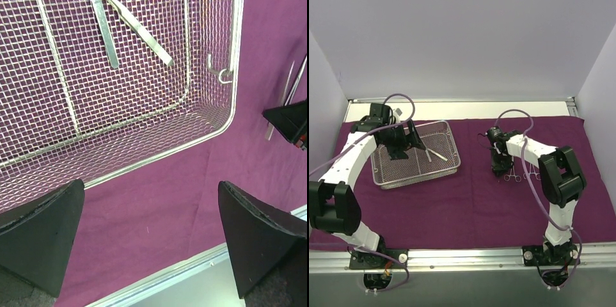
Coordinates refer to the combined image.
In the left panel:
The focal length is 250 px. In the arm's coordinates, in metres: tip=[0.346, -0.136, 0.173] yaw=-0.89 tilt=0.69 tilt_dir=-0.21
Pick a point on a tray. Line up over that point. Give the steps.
Tray: pixel (143, 70)
Where the gripper would land: (79, 116)
Gap right in the image ≈ 0.078 m
Gap up in the image ≈ 0.040 m
Image right, in the arm's axes = (cos(yaw), sin(yaw)) = (cos(-0.89), sin(-0.89)) = (0.629, -0.777)
Image up, in the arm's axes = (-sin(yaw), cos(yaw)) = (0.777, 0.629)
Move = gap right × image right + gap up × image up = 0.078 × (0.629, -0.777) + 0.040 × (0.777, 0.629) = (0.080, -0.035) m
Goal = tip + move = (0.346, -0.136) + (0.080, -0.035) = (0.426, -0.171) m
Distance to move = √(0.080² + (-0.035)²) = 0.087 m
Lined up to begin with (within 0.02 m)? 0.087 ≥ 0.02, so no
